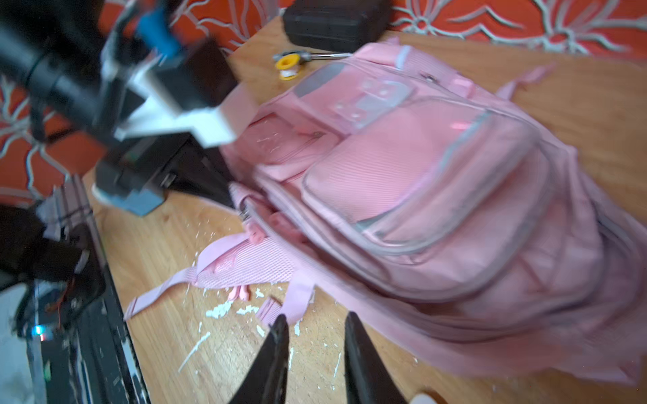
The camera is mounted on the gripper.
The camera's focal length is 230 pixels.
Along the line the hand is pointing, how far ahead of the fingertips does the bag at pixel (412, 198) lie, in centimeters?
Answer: 10.2 cm.
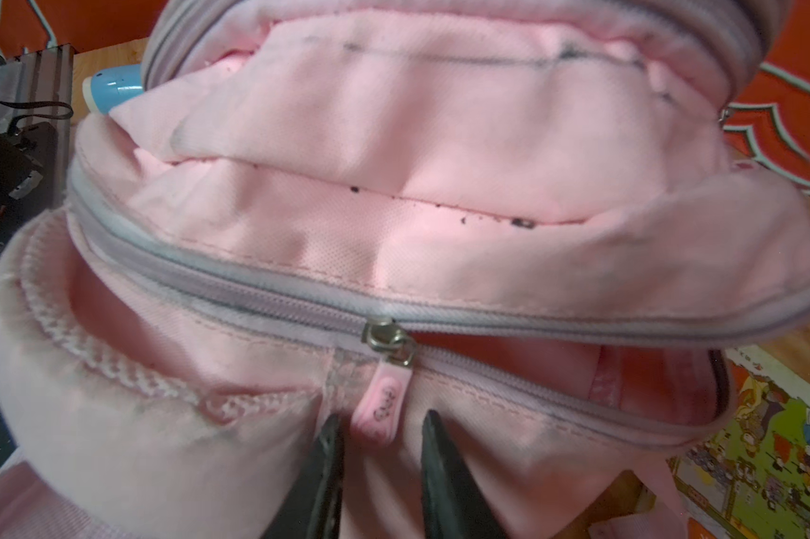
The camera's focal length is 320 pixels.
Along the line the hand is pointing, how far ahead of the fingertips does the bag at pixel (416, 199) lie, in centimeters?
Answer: 1.7 cm.
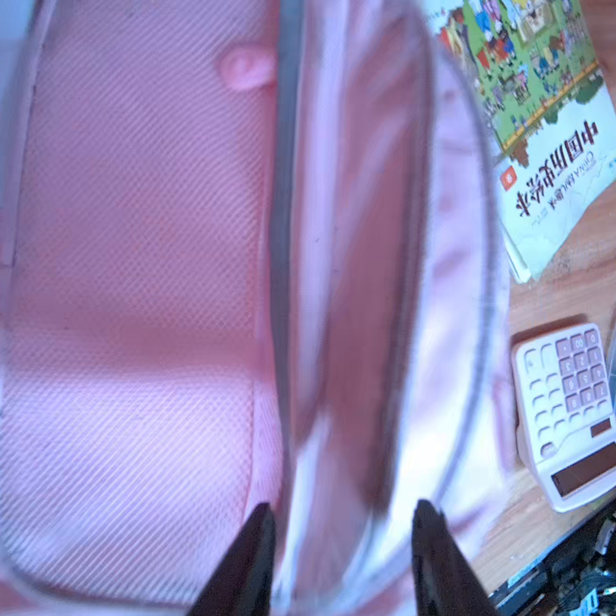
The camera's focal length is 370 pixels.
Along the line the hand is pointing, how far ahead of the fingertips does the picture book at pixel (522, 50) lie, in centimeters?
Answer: 31.6 cm.
